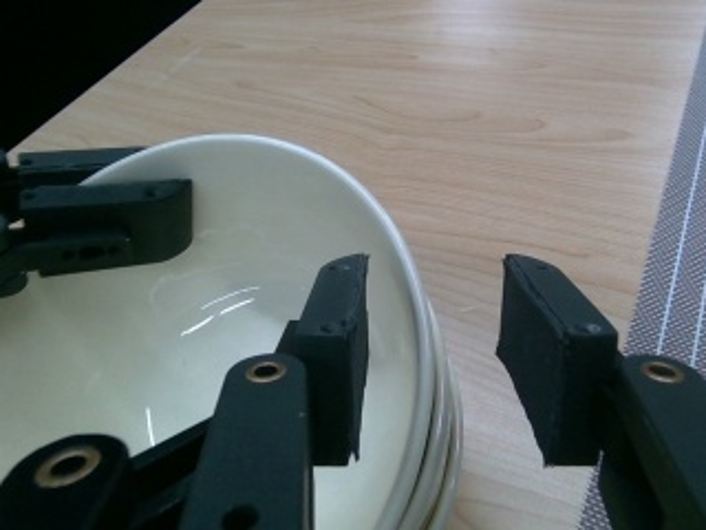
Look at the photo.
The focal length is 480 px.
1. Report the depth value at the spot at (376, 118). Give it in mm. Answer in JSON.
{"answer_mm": 334}
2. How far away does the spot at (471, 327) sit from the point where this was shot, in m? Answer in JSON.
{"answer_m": 0.217}
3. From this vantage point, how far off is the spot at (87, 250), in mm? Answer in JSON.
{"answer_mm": 111}
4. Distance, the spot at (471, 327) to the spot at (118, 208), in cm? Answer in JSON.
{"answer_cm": 15.7}
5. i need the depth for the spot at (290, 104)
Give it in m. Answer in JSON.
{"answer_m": 0.373}
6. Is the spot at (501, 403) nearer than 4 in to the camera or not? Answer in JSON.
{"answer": false}
